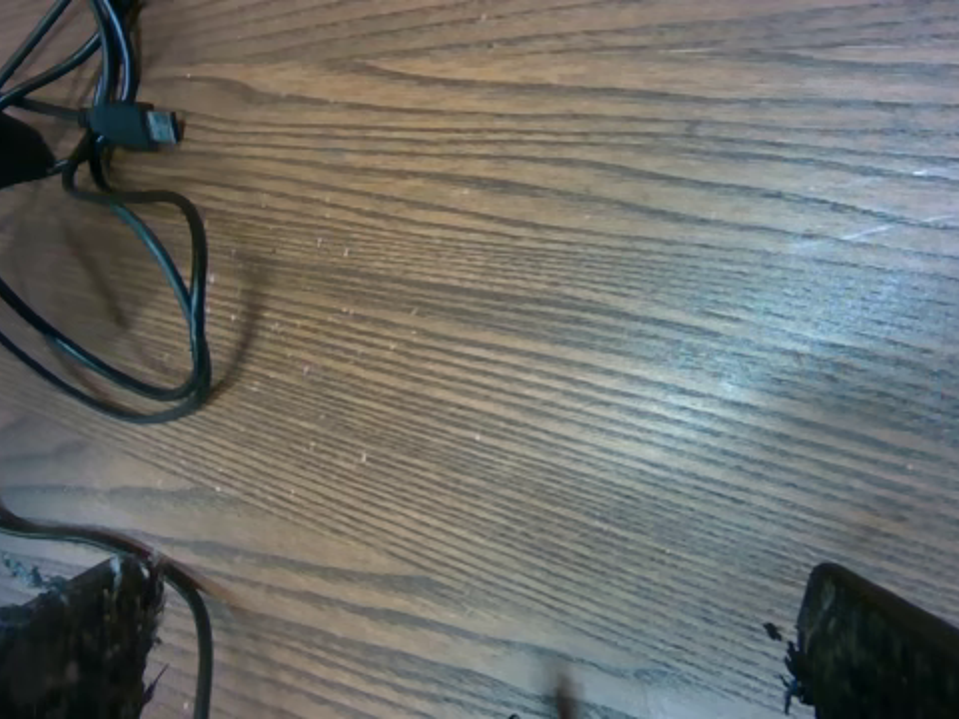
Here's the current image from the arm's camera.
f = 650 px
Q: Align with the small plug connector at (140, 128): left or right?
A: Left.
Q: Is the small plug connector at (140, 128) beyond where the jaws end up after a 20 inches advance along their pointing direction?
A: No.
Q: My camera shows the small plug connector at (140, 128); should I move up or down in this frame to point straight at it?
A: Up.
